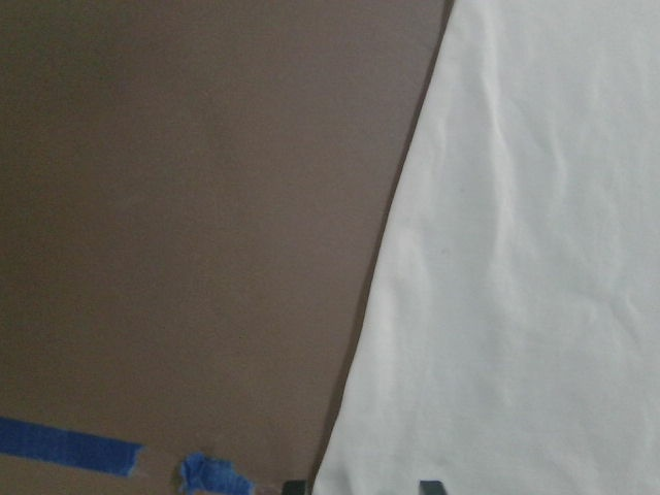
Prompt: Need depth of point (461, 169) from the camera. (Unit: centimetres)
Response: The depth is 18.7 centimetres.

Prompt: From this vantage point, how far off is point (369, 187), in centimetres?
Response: Maybe 17.8 centimetres.

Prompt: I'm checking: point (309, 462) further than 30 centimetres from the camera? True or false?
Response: false

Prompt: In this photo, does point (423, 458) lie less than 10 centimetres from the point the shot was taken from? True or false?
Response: false

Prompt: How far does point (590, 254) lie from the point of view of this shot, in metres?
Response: 0.198 metres.

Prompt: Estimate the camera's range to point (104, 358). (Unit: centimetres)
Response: Looks like 15.2 centimetres.

